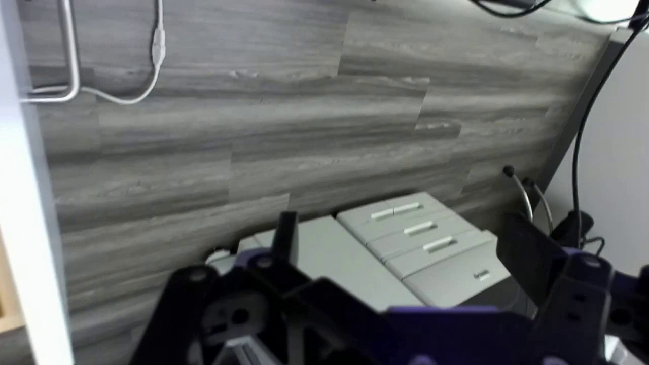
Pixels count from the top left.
Query: Depth estimate for the blurred white panel at pixel x=23, y=203, please.
Result: Around 20.1 centimetres
Query: Depth estimate for the grey plank-patterned floor at pixel x=203, y=152, please.
Result: Around 110.8 centimetres
Query: Depth estimate for the spot at x=389, y=72, please.
Result: Around 142.1 centimetres
Query: Depth estimate for the spot at x=354, y=219, please.
Result: Around 158.1 centimetres
Query: Depth estimate for the spot at x=49, y=115, please.
Result: Around 82.4 centimetres
Query: Depth estimate for the spot at x=377, y=314, please.
Result: Around 8.7 centimetres
